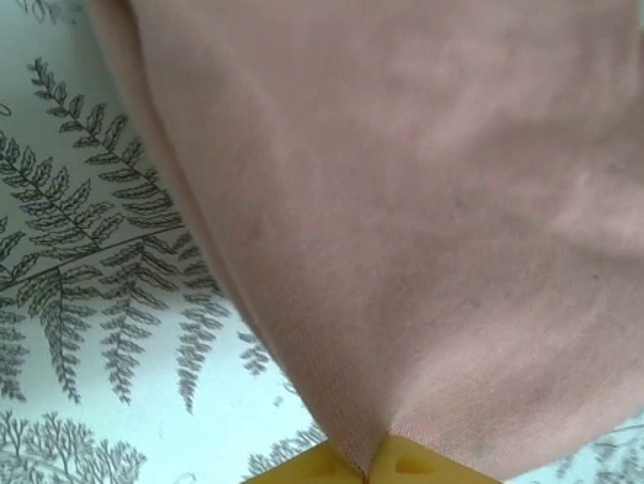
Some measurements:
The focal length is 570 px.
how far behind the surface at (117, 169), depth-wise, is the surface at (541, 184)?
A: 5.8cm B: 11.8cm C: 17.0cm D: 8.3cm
A
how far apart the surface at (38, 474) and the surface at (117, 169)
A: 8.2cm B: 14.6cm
A
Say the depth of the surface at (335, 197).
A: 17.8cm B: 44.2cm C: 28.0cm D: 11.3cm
A
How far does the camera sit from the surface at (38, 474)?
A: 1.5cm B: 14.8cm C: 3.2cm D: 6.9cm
B
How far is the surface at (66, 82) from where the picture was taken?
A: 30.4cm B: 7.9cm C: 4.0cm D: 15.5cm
D
